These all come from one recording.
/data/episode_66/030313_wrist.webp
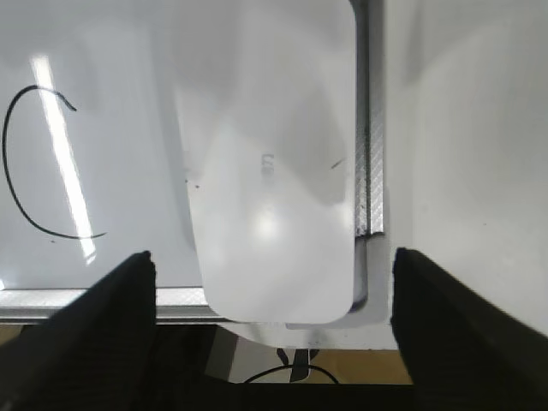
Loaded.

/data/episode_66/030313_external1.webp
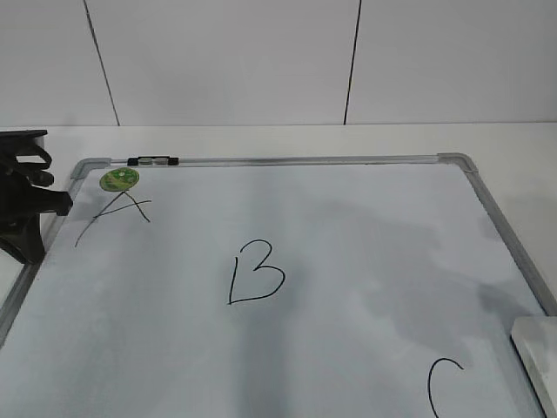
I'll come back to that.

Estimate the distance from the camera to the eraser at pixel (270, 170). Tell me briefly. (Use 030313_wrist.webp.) 14.7 cm.
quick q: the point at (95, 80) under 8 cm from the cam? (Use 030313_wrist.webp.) no
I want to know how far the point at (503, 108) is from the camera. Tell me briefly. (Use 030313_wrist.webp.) 17.4 cm, roughly.
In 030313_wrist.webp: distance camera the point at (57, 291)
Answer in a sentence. I'd say 21.5 cm.
